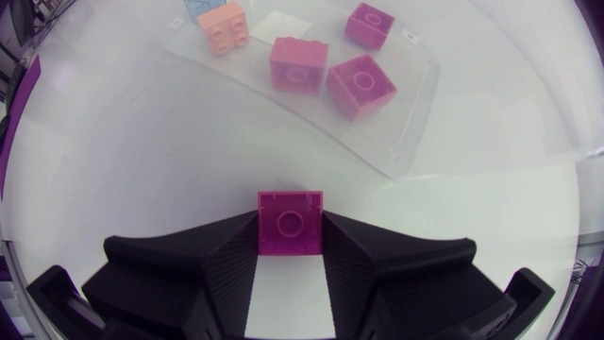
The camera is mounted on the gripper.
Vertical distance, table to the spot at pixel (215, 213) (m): 0.00
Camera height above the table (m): 0.13
